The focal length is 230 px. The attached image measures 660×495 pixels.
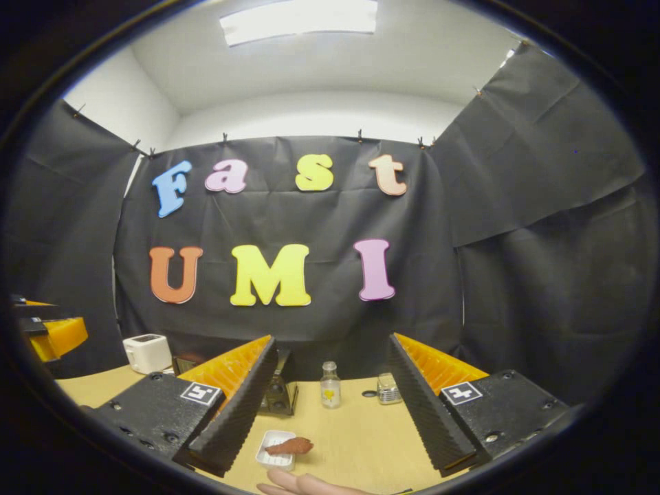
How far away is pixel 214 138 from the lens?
3.648 ft

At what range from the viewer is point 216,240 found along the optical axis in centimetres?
97.3

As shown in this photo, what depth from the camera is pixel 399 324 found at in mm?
929

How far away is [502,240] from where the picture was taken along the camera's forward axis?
689 mm

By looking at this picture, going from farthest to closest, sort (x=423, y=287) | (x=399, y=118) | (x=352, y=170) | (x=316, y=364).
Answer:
(x=399, y=118) → (x=352, y=170) → (x=423, y=287) → (x=316, y=364)

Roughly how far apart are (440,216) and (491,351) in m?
0.809

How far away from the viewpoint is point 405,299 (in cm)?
96.7

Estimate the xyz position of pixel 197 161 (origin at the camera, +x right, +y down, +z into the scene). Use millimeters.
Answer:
(-789, -590, 1058)

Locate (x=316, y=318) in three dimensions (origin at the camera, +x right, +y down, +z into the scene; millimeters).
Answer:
(-58, 350, 914)

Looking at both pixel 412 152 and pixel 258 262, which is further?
pixel 412 152

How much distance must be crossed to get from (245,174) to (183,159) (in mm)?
477

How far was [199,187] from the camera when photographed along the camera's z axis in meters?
1.025

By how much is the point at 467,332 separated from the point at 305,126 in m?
1.813

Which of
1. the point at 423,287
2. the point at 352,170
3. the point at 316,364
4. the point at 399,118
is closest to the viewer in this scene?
the point at 316,364

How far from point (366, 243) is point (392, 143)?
0.799 metres

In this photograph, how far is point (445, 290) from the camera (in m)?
0.963

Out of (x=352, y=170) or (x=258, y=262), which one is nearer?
(x=258, y=262)

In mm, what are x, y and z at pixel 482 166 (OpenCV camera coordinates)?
(700, -430, 778)

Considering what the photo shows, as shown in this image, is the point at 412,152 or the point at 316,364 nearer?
the point at 316,364

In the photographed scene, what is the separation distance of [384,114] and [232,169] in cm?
132.4

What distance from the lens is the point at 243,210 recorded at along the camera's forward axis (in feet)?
3.374

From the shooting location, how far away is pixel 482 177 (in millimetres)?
786

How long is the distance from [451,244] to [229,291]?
1.124 meters
